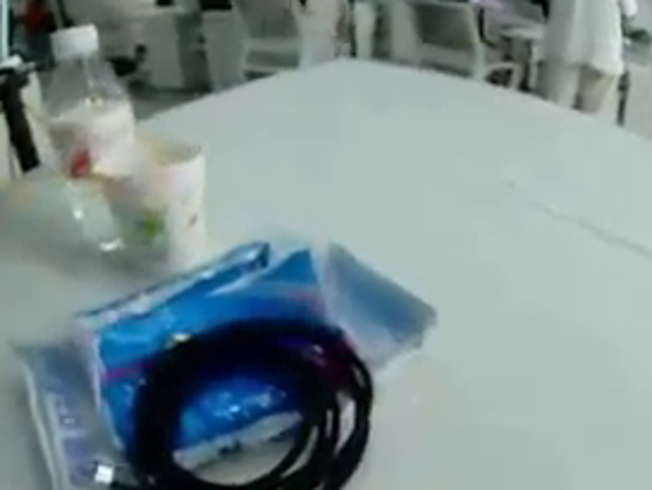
Find the depth of the spot at pixel (402, 77). Report lengths in cm. No need to be exact. 99
Find the depth of the spot at pixel (168, 173). Report lengths in cm. No need to be exact. 31
Find the depth of the spot at pixel (326, 80). Report lengths in cm. No need to be exact. 93
Find the depth of the spot at pixel (438, 252). Report lengths in cm. No need to be exact. 39
Find the depth of the spot at pixel (22, 204). Report lengths in cm. No need to be exact. 47
Find the depth of the spot at pixel (211, 106). Report lengths in cm. No need to be exact. 76
What's the range from the camera to the spot at pixel (261, 369) in cm? No need to be exact. 24
Distance of the spot at pixel (261, 369) relative to the spot at pixel (168, 173) in cm? No need to be exact. 14
